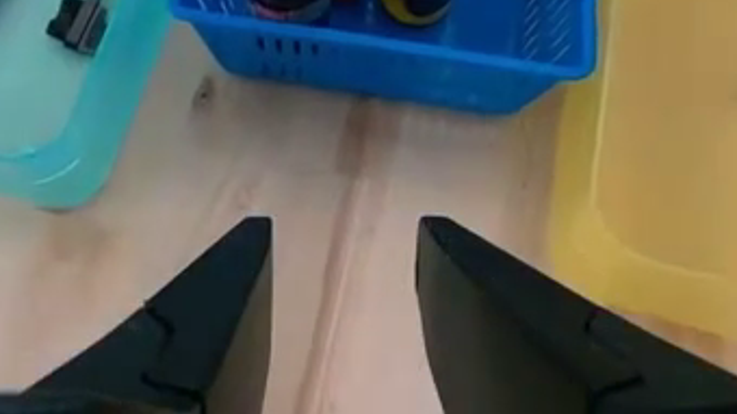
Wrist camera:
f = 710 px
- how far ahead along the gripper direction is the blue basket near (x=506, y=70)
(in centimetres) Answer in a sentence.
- Along where the gripper points, the separation between its tips and the blue basket near (x=506, y=70) is 13.9cm.
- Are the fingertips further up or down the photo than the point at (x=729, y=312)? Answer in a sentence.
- In the photo, the fingertips appear further up.
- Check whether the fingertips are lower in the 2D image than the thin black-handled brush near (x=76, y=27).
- Yes.
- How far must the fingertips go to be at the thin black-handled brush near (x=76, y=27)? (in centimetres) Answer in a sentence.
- The thin black-handled brush near (x=76, y=27) lies roughly 23.2cm from the fingertips.
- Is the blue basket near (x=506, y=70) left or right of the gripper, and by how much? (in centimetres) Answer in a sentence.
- The arm's lateral step to align the jaws with the blue basket near (x=506, y=70) is 6.7cm to the right.
